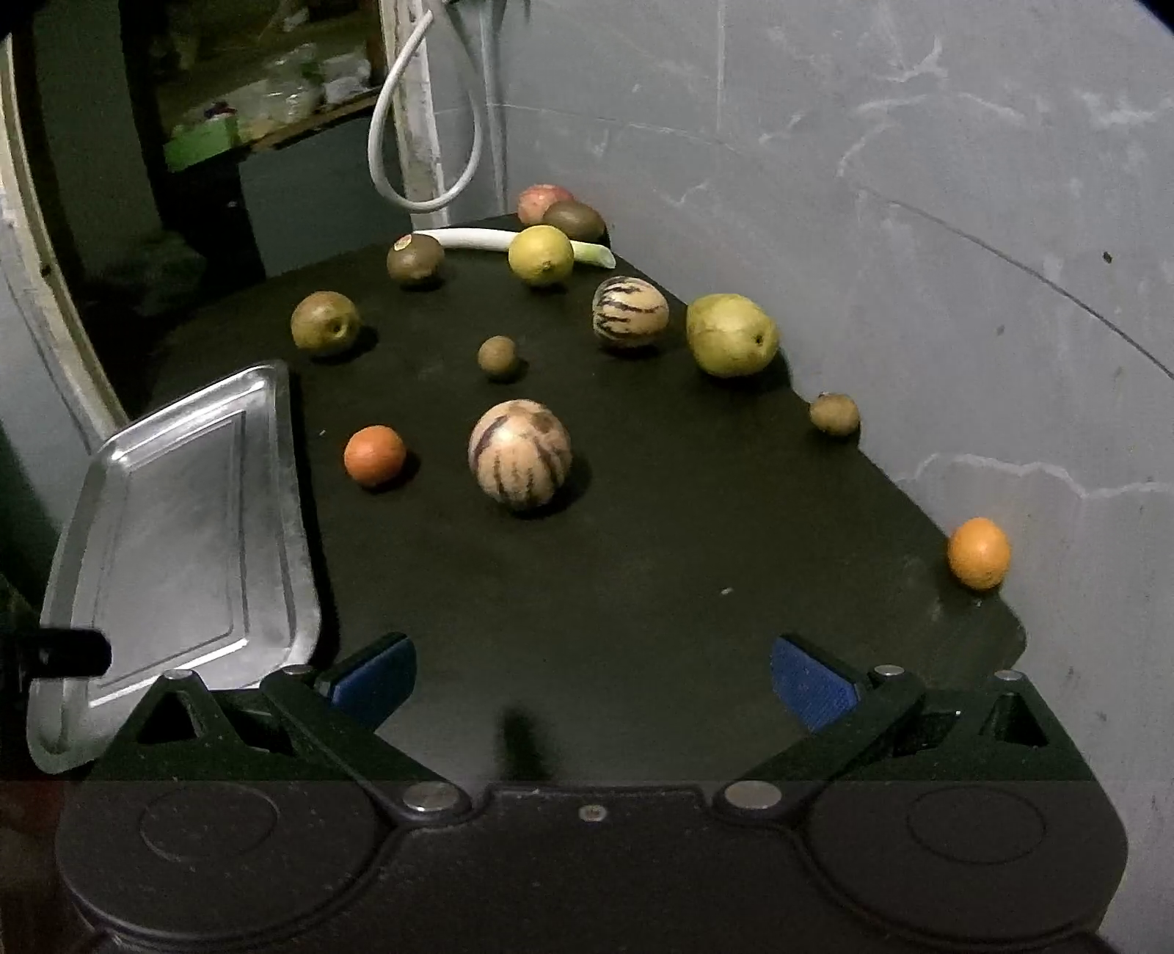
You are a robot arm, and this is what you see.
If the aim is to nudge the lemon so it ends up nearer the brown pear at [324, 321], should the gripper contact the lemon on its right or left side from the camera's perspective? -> right
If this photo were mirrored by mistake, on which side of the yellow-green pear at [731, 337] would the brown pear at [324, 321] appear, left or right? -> right
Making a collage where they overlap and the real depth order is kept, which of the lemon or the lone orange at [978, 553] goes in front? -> the lone orange
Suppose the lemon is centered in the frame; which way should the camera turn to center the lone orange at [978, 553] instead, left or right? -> right
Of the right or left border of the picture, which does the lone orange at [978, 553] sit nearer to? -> right
